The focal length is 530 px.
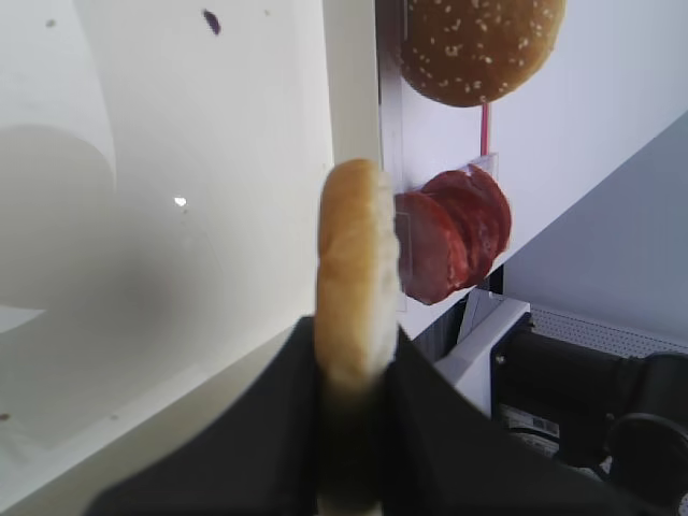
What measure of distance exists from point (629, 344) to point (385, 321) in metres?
2.032

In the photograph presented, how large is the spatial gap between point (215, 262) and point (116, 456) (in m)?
0.080

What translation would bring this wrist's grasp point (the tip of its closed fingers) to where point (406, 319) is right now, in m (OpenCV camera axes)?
(0.042, 0.033, 0.246)

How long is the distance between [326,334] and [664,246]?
188.4 centimetres

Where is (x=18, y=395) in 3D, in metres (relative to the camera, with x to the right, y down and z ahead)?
(-0.103, 0.051, 0.168)

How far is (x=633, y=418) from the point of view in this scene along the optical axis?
359 millimetres

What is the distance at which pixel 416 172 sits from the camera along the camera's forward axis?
343 millimetres

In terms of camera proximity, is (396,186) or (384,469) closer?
(384,469)

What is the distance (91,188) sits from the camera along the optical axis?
6.91 inches

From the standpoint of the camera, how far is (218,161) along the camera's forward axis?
8.46 inches

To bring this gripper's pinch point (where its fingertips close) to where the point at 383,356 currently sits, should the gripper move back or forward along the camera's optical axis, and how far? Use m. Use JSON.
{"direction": "back", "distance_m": 0.026}

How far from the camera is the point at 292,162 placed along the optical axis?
0.249 metres

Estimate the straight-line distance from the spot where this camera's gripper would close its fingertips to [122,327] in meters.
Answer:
0.109

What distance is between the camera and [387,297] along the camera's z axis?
9.8cm

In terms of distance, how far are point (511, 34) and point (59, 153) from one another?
0.184m

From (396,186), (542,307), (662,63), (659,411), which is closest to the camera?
(396,186)

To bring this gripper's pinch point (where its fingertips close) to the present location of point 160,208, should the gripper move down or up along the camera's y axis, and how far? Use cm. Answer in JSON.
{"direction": "up", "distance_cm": 3.7}

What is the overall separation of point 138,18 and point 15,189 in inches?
2.71

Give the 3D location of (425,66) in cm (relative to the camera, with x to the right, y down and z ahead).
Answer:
(3.8, -8.0, 25.3)

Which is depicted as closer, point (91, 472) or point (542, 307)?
point (91, 472)

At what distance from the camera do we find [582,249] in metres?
1.854

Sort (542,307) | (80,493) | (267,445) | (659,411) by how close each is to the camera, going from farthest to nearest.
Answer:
1. (542,307)
2. (659,411)
3. (80,493)
4. (267,445)

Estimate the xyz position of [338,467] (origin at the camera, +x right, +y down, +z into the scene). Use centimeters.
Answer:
(-0.1, 4.4, 9.9)

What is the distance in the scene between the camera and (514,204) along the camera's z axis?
49.3 centimetres

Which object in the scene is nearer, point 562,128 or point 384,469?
point 384,469

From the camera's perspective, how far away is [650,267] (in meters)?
1.735

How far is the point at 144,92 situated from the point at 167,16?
0.093ft
